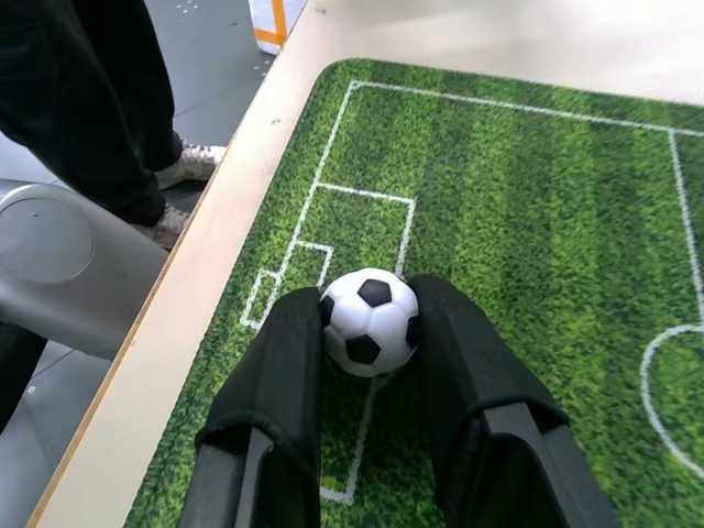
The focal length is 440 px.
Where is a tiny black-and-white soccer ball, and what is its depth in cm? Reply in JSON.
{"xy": [370, 321], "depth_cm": 8.2}
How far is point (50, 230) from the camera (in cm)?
26.3
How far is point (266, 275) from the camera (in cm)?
11.6
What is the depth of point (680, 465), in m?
0.088
